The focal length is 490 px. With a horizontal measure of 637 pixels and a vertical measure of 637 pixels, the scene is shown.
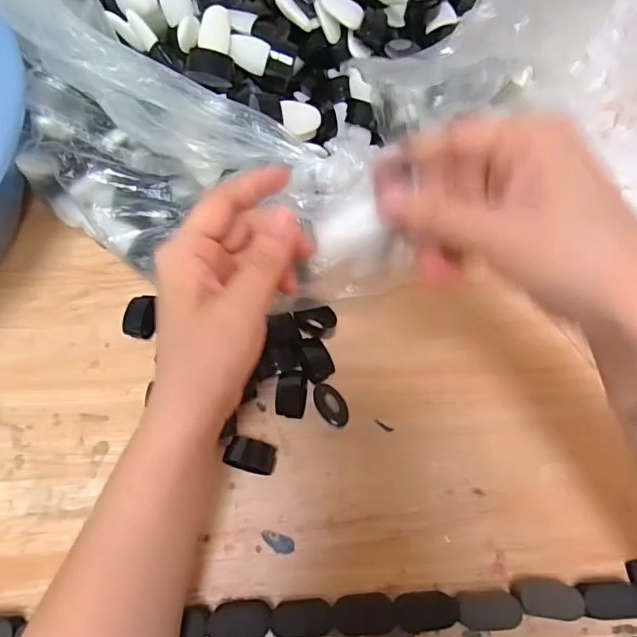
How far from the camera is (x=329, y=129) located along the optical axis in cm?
38.2

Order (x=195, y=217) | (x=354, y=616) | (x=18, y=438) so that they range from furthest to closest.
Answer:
(x=18, y=438) > (x=354, y=616) > (x=195, y=217)

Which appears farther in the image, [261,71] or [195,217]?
[261,71]

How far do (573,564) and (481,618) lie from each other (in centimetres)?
7.5

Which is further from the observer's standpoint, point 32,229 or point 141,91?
point 32,229

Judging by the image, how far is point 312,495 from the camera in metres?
0.329

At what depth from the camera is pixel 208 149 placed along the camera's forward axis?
0.301 meters

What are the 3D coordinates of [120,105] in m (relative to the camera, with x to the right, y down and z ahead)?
(-0.127, -0.136, 0.312)

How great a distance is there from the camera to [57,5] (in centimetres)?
31.2

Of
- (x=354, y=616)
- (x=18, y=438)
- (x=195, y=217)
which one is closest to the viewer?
(x=195, y=217)

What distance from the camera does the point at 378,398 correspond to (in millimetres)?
353

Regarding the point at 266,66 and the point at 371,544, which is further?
the point at 266,66

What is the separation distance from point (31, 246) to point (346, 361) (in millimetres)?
283

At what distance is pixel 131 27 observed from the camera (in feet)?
1.168

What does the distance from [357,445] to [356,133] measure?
234 mm

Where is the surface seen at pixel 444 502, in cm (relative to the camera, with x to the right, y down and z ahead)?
(8.5, 12.4, 32.7)

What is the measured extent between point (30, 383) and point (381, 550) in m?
0.278

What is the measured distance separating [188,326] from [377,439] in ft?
0.597

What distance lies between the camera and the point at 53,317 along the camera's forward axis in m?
0.379

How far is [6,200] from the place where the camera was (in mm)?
371

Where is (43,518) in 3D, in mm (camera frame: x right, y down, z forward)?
(-183, 133, 324)

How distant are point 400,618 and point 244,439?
0.149 m

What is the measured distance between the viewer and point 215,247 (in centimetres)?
23.4
